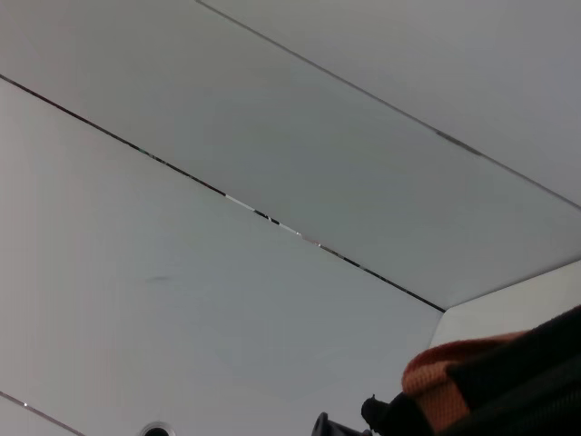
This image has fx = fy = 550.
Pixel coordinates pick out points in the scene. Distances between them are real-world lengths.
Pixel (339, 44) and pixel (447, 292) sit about forty-eight centimetres from each other.
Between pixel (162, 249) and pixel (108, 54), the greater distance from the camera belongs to pixel (162, 249).
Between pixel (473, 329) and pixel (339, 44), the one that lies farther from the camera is pixel (473, 329).
